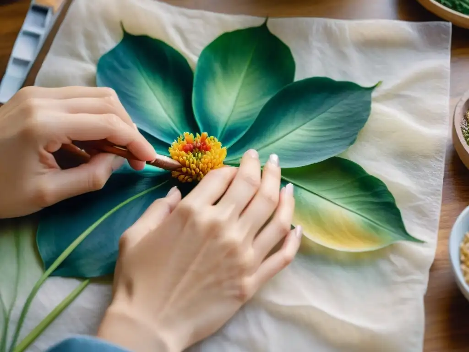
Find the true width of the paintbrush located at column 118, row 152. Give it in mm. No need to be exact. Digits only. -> 8
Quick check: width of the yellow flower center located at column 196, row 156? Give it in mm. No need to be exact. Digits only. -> 46
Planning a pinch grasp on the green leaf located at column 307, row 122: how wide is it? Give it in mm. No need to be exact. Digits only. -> 65
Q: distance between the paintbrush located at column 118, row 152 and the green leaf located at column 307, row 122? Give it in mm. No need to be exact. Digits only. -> 149
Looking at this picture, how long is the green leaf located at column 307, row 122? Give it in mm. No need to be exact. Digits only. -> 129
